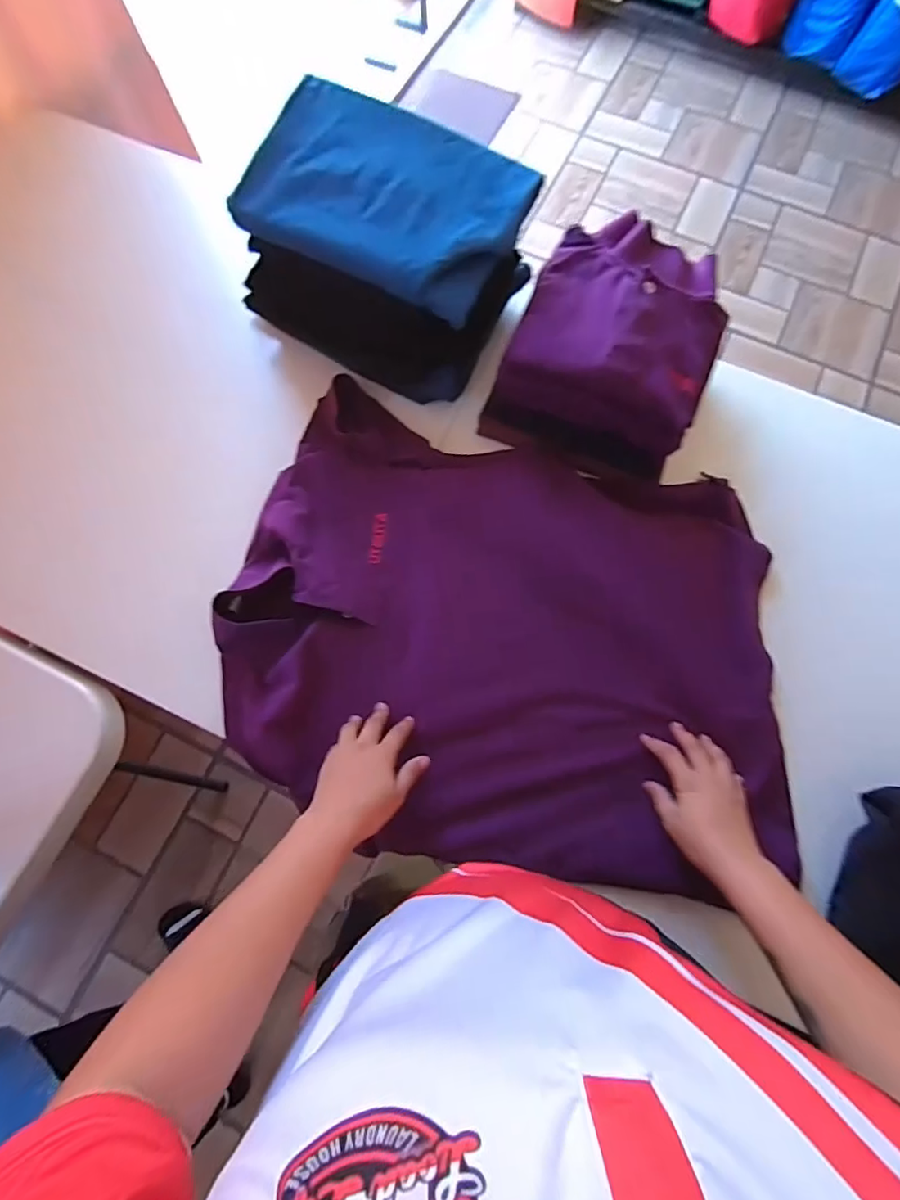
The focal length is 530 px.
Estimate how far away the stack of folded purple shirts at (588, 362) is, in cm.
64.5
